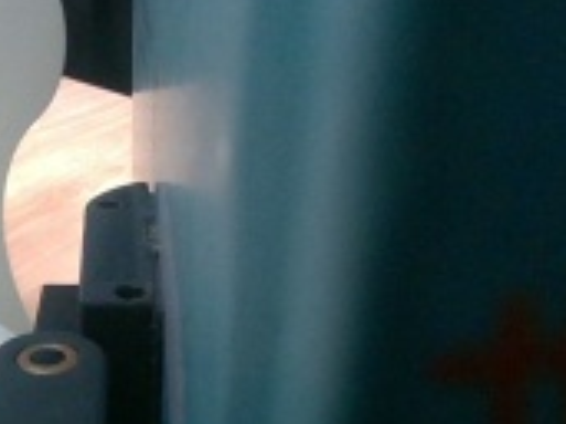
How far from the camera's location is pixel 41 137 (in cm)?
50.6

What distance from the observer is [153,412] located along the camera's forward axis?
0.303 ft

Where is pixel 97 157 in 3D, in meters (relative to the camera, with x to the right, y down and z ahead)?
(-0.129, -0.039, 0.492)

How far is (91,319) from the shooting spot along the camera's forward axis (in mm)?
90

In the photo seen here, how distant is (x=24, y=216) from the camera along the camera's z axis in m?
0.397

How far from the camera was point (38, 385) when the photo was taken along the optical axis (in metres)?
0.072

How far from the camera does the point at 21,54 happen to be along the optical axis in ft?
0.832

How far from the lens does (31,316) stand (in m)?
0.316

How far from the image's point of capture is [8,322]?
30.3cm

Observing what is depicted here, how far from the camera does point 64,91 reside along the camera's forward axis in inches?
23.69
